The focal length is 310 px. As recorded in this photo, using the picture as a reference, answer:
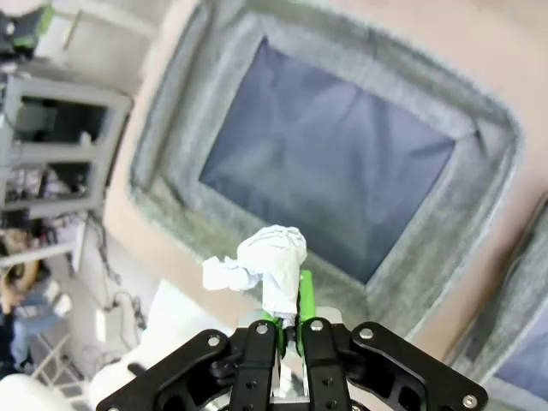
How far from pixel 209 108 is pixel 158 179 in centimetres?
9.4

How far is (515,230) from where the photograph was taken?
0.227 meters

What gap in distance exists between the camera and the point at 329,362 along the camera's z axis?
89 mm

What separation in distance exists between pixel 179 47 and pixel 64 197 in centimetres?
144.2

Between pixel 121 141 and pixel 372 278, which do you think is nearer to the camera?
pixel 372 278

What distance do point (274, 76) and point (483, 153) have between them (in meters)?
0.205

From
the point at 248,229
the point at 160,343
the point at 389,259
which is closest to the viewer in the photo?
the point at 389,259

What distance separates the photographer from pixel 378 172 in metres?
0.267

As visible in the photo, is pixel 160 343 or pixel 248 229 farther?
pixel 160 343

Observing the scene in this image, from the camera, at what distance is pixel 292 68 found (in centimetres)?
27.9

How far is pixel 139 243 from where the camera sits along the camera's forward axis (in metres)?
0.390

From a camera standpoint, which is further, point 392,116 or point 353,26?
point 392,116

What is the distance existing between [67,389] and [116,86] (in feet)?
6.814

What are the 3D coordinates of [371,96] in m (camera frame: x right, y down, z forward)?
(0.088, -0.104, 0.258)

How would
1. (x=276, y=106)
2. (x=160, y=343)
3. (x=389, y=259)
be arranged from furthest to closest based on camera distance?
(x=160, y=343)
(x=276, y=106)
(x=389, y=259)

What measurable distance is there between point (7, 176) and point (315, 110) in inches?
49.56

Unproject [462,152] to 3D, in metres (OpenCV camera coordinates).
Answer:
(0.163, -0.052, 0.231)

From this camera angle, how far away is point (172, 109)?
0.933 ft

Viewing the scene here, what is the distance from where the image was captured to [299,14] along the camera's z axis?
221 millimetres

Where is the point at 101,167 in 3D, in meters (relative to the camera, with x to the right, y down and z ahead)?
(-0.845, -0.227, 1.390)

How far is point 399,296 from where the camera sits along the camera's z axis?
0.855 ft

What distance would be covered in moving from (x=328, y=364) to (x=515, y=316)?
18.6 centimetres

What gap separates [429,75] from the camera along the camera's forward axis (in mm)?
197
